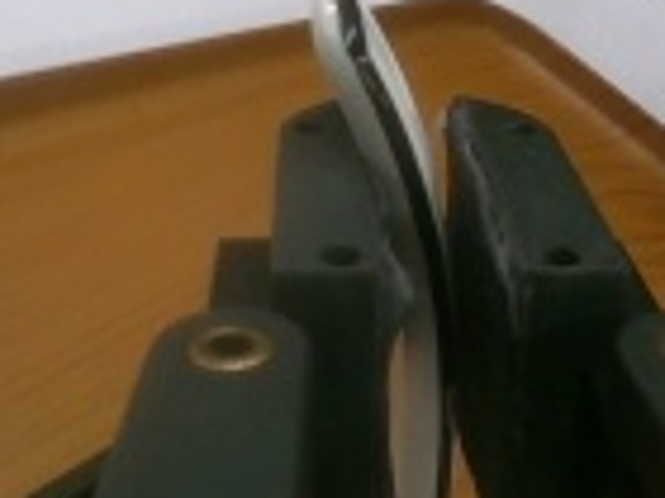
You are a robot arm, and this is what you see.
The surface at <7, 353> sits 18.8 centimeters from the camera.
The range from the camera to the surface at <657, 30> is 50.1 centimeters.
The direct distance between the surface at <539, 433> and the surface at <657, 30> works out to 46.3 centimeters.
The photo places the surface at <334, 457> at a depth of 7.9 centimeters.
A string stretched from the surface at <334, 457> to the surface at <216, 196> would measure 17.2 centimeters.
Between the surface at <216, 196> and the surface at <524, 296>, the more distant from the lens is the surface at <216, 196>.
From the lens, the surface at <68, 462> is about 17.9 centimeters away.
